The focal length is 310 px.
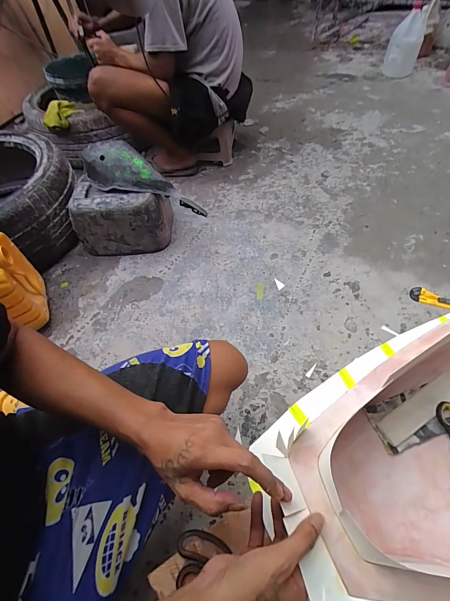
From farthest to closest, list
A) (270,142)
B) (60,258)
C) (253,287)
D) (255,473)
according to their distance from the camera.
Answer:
1. (270,142)
2. (60,258)
3. (253,287)
4. (255,473)

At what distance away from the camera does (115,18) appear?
1.217 meters

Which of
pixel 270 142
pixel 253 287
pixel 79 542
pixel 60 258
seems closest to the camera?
pixel 79 542

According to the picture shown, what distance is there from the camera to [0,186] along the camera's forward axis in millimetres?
1363

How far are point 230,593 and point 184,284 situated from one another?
83.4cm

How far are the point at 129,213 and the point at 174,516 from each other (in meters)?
0.826

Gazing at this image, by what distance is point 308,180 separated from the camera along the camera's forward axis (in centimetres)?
130.3

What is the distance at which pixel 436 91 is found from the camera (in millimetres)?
1743

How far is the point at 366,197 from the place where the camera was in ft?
4.031

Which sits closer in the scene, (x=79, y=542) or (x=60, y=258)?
(x=79, y=542)

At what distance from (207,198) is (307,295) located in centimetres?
62.6

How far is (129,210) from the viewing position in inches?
38.20

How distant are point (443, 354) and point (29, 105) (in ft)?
5.997

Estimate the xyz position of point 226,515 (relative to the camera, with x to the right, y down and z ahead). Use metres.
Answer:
(0.002, 0.315, 0.448)

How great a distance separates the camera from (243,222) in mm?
1178

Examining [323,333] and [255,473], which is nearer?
[255,473]

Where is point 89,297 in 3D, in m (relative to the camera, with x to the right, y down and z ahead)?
(-0.447, -0.009, 1.007)

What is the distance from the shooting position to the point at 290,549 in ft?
0.919

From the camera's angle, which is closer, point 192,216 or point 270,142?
point 192,216

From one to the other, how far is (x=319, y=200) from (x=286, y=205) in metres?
0.134

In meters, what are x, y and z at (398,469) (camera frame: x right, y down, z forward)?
(0.237, 0.231, 0.418)

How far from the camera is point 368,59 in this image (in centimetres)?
211.8

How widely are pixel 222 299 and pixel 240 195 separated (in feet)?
1.797
